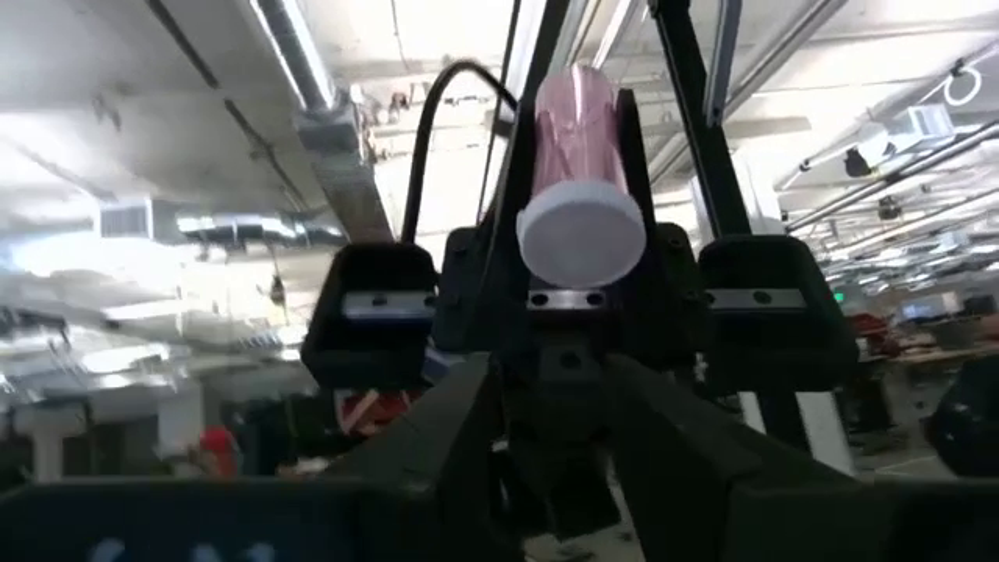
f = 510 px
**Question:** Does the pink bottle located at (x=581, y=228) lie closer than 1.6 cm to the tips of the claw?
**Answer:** no

